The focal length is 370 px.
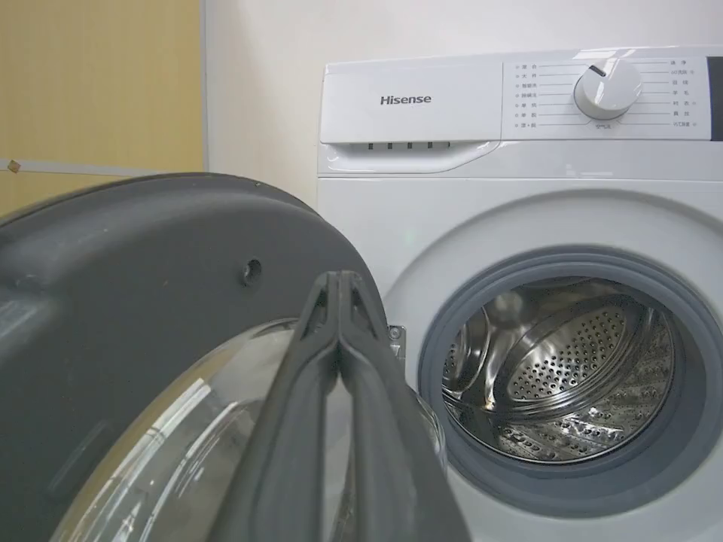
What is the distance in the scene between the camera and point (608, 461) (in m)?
0.474

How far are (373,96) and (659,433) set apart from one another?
536mm

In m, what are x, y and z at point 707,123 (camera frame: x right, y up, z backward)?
(0.331, 0.142, -0.342)

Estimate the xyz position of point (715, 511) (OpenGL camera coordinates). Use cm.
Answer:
(41.2, -28.0, -41.6)

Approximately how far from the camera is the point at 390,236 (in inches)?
16.51

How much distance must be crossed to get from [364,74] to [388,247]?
7.86 inches

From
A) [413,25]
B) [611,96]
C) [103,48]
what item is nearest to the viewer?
[611,96]

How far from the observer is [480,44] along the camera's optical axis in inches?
33.18

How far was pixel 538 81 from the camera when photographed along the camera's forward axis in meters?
0.370

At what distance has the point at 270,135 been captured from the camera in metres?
0.992

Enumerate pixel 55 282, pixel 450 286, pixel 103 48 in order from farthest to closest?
pixel 103 48 → pixel 450 286 → pixel 55 282

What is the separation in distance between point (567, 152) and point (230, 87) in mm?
940

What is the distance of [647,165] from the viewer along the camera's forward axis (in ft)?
1.167

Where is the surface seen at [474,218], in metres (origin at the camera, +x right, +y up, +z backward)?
(0.120, 0.056, -0.399)

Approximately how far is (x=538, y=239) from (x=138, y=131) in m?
0.862

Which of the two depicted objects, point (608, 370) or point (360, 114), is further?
point (608, 370)

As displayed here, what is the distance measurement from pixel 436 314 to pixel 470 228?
110 mm

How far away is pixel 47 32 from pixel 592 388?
1.217m

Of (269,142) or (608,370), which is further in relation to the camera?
(269,142)

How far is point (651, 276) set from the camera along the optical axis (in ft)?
1.260

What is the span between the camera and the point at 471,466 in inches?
18.69

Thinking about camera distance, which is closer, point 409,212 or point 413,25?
point 409,212

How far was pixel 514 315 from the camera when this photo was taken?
78.5cm
